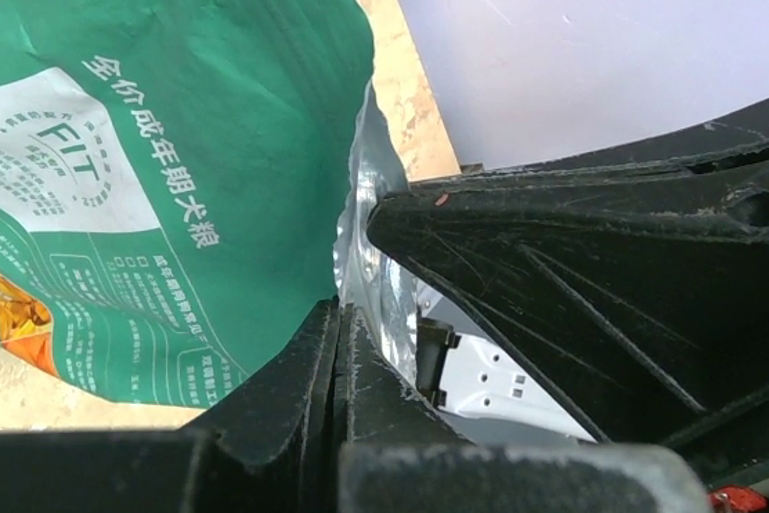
### What lateral offset separates the bag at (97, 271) from the gripper's fingertips? Measure in centimetres.
left: 9

### distance camera the bag
Measure in centimetres. Just the number.
22

